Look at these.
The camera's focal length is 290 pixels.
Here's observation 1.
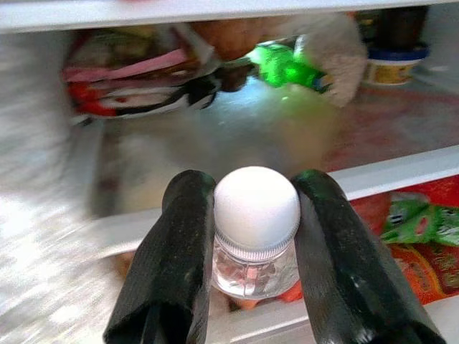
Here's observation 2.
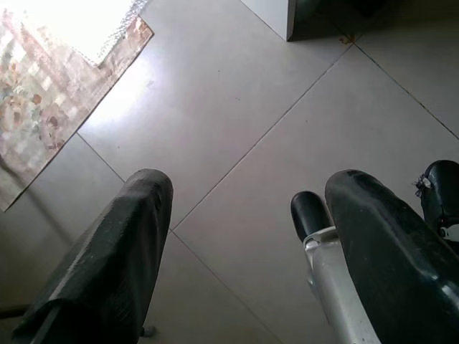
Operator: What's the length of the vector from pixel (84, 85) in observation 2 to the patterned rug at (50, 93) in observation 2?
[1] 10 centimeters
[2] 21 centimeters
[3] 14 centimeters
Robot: 1
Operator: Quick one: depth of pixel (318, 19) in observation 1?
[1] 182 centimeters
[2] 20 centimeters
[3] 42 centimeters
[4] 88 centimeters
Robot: 3
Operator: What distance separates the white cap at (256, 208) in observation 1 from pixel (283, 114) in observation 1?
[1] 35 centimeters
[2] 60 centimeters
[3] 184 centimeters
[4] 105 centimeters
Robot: 1
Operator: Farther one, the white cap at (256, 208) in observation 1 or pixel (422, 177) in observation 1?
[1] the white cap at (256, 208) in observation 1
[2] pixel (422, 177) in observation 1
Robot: 2
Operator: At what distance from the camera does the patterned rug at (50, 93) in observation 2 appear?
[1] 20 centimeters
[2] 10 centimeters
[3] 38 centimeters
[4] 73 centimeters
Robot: 4
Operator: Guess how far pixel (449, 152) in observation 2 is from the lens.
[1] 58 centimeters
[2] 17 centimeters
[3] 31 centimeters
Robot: 1
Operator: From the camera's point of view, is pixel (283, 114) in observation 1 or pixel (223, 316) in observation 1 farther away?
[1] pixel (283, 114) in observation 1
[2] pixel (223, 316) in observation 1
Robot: 1
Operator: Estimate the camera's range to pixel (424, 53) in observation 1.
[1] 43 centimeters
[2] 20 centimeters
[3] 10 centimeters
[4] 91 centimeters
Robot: 1
